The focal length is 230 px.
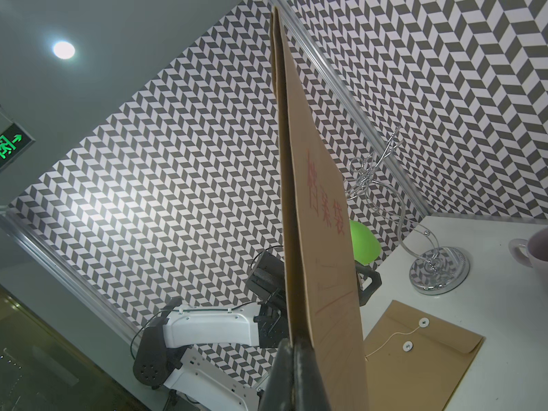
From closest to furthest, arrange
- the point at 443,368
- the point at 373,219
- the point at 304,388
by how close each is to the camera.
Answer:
the point at 304,388, the point at 443,368, the point at 373,219

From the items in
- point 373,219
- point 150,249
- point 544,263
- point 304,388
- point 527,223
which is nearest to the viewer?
point 304,388

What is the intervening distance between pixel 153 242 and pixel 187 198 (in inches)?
6.43

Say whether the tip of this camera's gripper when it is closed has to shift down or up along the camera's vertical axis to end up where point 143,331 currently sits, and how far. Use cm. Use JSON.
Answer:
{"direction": "down", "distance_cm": 17.3}

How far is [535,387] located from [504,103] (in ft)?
1.476

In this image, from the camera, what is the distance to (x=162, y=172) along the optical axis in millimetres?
706

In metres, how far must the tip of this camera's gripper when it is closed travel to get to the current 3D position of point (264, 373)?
0.854

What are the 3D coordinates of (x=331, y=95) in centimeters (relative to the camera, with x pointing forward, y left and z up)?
(77.1, -19.2, 34.1)

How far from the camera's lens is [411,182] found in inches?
32.05

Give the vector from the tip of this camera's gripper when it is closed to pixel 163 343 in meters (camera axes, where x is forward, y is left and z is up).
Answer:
(0.345, 0.220, -0.194)

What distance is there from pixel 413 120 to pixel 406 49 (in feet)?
0.616

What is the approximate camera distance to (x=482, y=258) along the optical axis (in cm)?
51.4

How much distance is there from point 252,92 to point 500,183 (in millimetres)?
701

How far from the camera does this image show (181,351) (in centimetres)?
46.3

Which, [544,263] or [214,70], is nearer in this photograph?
[544,263]

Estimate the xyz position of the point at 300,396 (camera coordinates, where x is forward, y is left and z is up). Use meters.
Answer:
(0.064, -0.008, -0.051)

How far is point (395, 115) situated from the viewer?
0.688 m

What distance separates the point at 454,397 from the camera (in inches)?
14.41

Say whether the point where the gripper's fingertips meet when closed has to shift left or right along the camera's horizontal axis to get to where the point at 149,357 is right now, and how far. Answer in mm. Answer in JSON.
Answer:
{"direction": "left", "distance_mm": 247}

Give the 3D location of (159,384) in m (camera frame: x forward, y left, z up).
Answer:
(0.441, 0.224, -0.327)

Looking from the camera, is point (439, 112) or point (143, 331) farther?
point (439, 112)

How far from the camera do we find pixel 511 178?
20.36 inches

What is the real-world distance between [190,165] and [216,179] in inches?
3.43

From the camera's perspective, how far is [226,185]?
0.737 m

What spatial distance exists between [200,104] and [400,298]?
771mm

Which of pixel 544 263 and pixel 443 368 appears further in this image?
pixel 443 368

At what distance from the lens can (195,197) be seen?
0.725 meters
